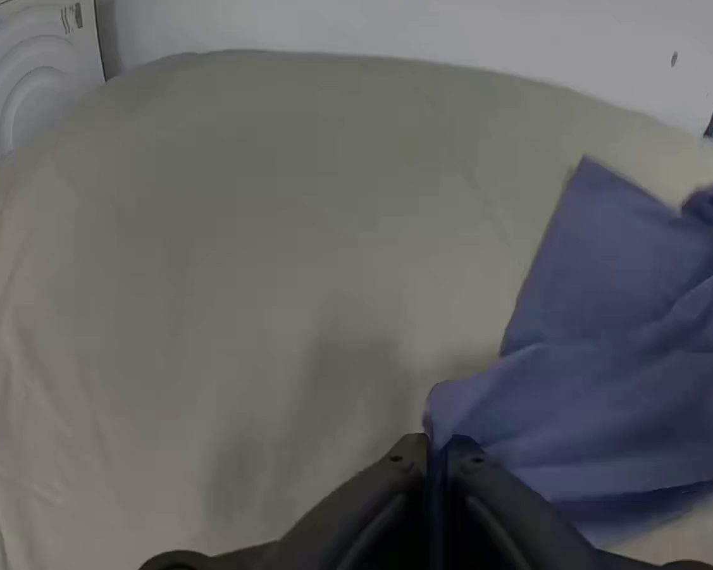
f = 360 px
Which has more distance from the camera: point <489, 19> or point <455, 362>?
point <489, 19>
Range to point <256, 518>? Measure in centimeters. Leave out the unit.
13.7
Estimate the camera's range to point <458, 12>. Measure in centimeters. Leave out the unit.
66.8
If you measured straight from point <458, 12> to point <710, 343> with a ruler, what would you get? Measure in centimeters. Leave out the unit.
86.0
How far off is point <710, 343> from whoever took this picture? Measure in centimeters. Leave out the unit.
15.8
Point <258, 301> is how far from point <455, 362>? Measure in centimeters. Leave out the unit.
12.3
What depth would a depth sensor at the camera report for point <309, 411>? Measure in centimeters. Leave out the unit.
17.2
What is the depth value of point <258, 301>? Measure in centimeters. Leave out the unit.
21.9
